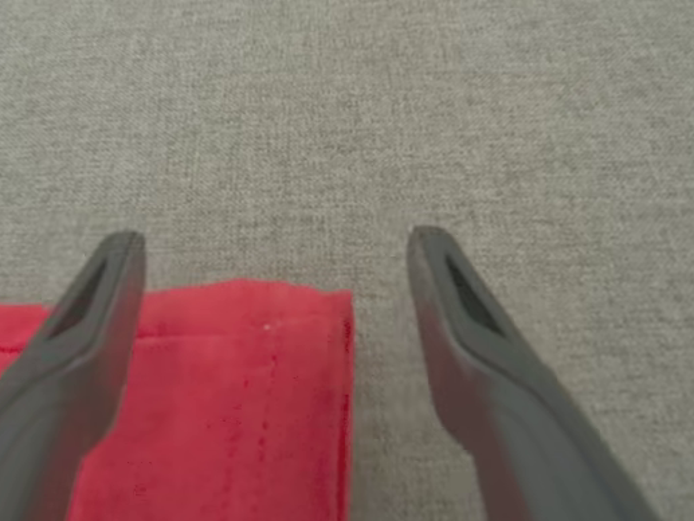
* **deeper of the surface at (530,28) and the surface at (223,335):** the surface at (530,28)
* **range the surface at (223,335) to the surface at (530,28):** 110 mm
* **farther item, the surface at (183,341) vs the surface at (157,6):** the surface at (157,6)
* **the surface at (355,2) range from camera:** 174 mm
